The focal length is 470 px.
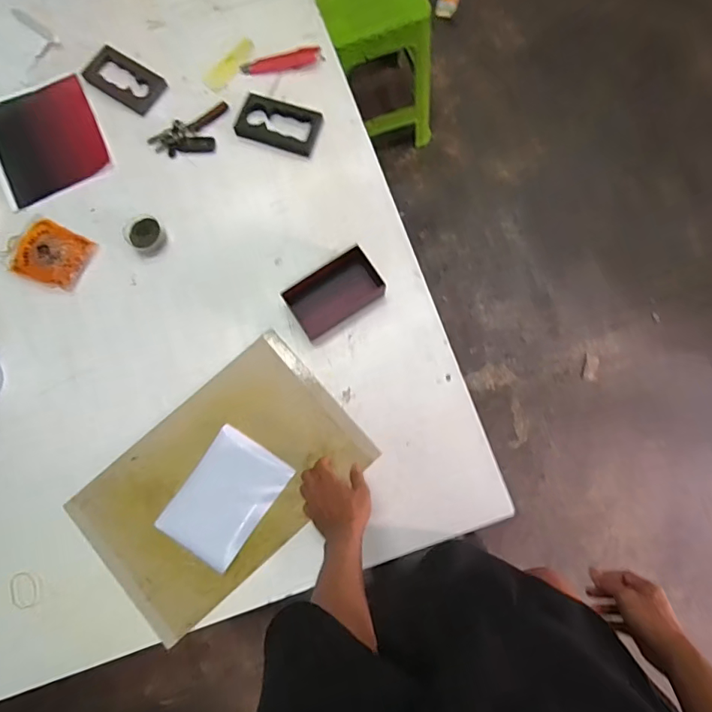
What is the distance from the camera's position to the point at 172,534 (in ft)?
2.519

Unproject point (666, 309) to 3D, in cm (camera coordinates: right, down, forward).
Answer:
(105.8, -16.0, 160.6)

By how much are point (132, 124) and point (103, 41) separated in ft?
0.642

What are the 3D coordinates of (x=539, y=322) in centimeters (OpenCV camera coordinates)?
(59.2, -10.8, 151.9)

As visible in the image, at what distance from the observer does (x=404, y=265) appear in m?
0.831

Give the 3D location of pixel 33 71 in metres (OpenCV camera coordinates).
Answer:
(-0.634, -0.559, 0.927)

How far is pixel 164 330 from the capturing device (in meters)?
0.831

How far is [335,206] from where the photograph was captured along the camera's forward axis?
0.858 metres

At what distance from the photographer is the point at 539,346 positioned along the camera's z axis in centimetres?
150.3

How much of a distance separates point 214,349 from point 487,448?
0.493 meters

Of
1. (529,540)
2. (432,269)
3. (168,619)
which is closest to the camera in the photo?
(168,619)

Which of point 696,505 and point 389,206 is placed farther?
point 696,505

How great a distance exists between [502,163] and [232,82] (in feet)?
3.694

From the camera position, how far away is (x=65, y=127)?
2.928 feet

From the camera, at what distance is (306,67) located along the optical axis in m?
0.910

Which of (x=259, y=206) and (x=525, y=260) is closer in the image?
(x=259, y=206)

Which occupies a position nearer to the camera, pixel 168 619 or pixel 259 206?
pixel 168 619

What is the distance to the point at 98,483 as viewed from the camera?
786mm

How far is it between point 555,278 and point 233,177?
1142 millimetres

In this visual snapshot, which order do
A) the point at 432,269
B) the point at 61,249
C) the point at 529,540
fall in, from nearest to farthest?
the point at 61,249 < the point at 529,540 < the point at 432,269

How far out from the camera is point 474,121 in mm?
1767

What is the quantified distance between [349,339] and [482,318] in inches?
32.51

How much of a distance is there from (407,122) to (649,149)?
104.4cm
